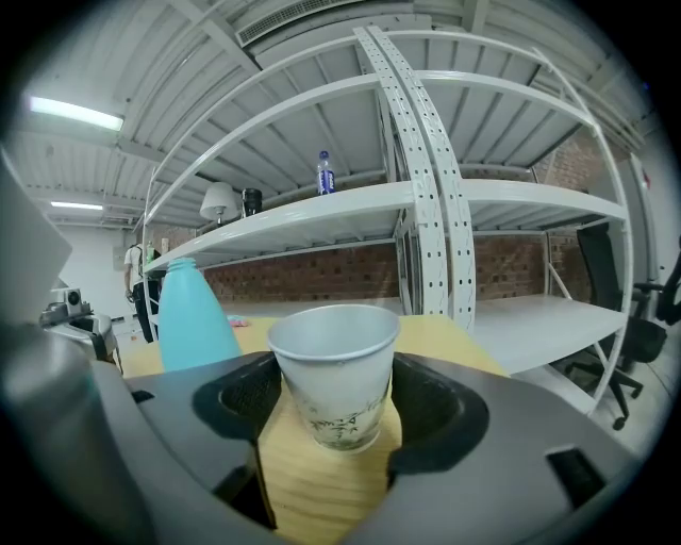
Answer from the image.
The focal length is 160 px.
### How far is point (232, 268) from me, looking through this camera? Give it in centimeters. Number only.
136

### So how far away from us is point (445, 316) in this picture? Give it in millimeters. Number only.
283

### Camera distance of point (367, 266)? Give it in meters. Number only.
0.97

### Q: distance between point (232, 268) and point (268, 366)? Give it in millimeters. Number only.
1584

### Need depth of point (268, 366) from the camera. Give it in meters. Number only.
0.08

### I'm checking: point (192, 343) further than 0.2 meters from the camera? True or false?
False.

